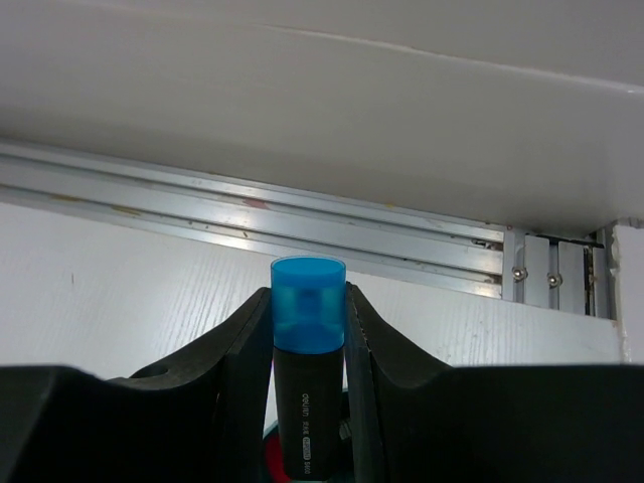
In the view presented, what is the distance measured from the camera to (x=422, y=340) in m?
0.30

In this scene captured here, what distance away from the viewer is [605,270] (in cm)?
33.0

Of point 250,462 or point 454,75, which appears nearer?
point 250,462

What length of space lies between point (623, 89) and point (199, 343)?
0.787 feet

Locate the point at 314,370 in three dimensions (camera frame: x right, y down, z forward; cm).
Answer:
(-0.3, 4.1, 12.9)

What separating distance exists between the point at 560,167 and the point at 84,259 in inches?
14.28

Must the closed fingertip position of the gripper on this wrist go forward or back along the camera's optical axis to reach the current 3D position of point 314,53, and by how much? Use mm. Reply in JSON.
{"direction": "forward", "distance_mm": 70}

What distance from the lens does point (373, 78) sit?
0.23 meters

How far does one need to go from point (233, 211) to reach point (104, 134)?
12.8 cm

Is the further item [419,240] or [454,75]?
[419,240]

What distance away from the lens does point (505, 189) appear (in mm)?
309

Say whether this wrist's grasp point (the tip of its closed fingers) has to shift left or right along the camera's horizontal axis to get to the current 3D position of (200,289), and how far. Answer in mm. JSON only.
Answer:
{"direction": "left", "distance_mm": 90}

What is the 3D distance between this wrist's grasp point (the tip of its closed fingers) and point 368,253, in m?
0.20

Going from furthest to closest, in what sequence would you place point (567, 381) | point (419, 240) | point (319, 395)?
1. point (419, 240)
2. point (319, 395)
3. point (567, 381)

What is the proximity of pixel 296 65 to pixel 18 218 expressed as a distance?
0.27m

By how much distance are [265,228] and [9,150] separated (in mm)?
251

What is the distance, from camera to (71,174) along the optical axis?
14.03 inches

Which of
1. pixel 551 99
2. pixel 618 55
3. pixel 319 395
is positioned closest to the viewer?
pixel 319 395

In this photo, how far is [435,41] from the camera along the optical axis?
19.9cm

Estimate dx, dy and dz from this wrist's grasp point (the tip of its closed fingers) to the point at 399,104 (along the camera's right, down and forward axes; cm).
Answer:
(5.2, -10.5, 9.5)

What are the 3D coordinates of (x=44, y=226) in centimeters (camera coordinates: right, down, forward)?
(-22.8, -1.4, 32.1)

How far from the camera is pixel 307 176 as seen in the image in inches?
13.62

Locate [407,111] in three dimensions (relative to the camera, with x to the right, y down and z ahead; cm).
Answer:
(5.2, -8.3, 24.9)

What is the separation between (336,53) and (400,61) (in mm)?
35

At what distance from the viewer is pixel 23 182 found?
35.1 cm

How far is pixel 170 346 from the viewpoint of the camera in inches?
11.50

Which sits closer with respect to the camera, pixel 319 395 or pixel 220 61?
pixel 319 395
